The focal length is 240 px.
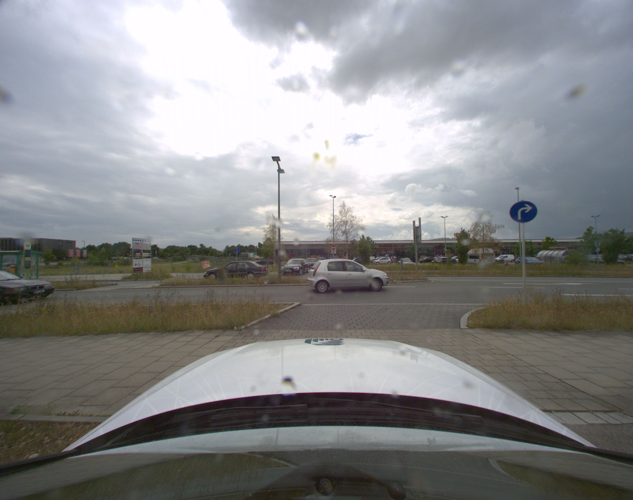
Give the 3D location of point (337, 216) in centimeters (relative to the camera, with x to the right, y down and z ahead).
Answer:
(202, -374, 2819)

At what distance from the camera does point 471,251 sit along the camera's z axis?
2642cm

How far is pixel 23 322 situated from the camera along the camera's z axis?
543 cm

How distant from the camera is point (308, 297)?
9424 millimetres

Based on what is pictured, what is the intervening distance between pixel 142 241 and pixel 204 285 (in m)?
12.6

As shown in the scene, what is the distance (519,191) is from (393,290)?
31735 mm

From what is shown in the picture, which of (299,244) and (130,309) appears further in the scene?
(299,244)

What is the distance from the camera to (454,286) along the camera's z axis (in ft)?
38.9

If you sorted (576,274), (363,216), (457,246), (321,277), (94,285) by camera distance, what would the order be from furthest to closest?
(457,246), (363,216), (576,274), (94,285), (321,277)

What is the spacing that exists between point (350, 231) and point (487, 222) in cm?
2251

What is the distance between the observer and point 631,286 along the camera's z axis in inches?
453

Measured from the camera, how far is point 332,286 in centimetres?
1050

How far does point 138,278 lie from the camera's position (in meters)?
19.2

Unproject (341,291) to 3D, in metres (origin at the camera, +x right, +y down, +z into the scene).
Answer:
(0.92, 1.92, 10.88)

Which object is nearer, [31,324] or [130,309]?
[31,324]

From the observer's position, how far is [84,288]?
13.0m

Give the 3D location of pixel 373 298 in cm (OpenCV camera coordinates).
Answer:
(199, 188, 897)

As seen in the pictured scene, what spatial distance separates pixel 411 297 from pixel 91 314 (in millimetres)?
9644

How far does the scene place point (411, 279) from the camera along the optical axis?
14.1 meters

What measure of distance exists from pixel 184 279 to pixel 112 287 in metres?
3.96

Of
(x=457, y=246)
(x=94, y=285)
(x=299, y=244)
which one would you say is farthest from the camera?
(x=299, y=244)

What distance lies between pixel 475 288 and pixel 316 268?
25.2ft

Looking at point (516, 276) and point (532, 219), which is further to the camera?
point (516, 276)
